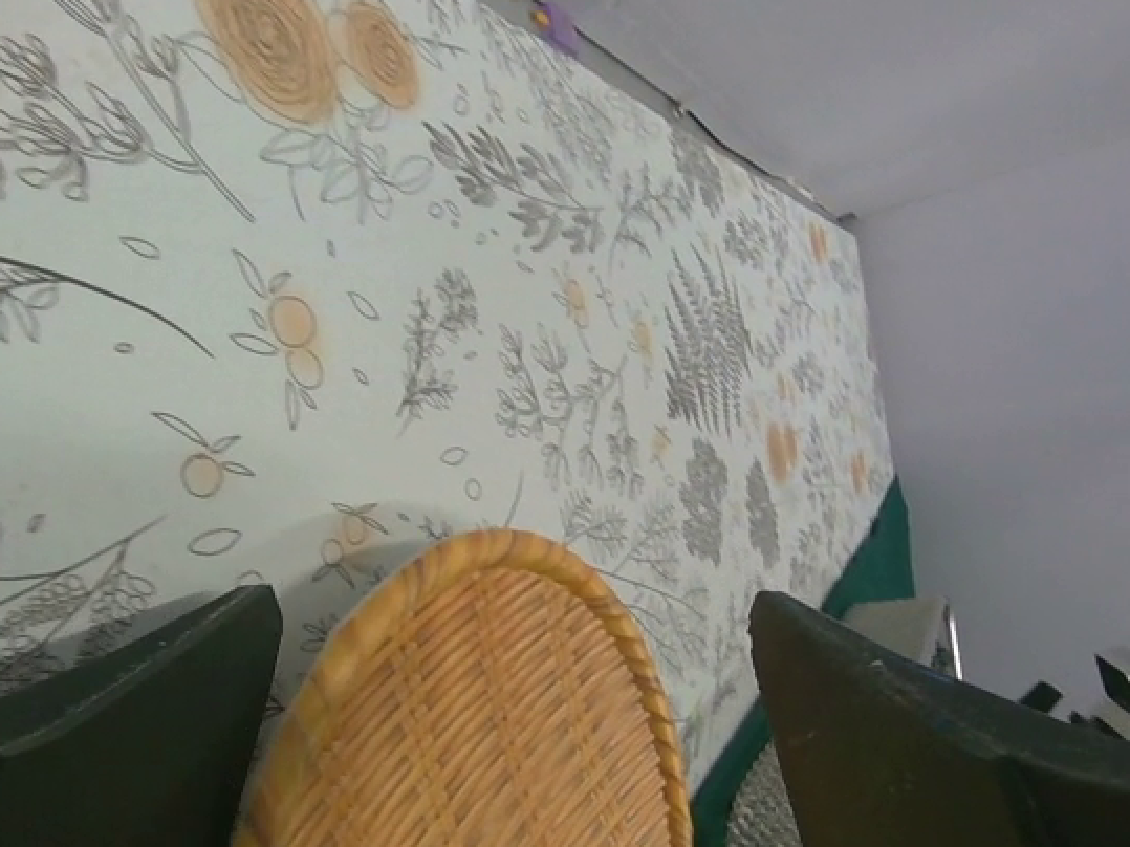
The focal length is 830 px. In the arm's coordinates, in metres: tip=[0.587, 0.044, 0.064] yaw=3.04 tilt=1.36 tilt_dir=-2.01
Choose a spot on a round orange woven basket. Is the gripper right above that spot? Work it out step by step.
Round orange woven basket: at (466, 827)
Spot straight below the gripper: (414, 614)
Error right in the image ≈ 0.033 m
Error up in the image ≈ -0.042 m
Image right, in the arm's axes = (cos(yaw), sin(yaw)) = (cos(3.04), sin(3.04)) = (-0.995, 0.101)
Image up, in the arm's axes = (-sin(yaw), cos(yaw)) = (-0.101, -0.995)
Move = error right × image right + error up × image up = 0.033 × (-0.995, 0.101) + (-0.042) × (-0.101, -0.995) = (-0.029, 0.045) m
Goal = tip + move = (0.587, 0.044) + (-0.029, 0.045) = (0.558, 0.089) m
Distance to move = √((-0.029)² + 0.045²) = 0.054 m
Lined up (within 0.02 m)? 0.054 ≥ 0.02, so no
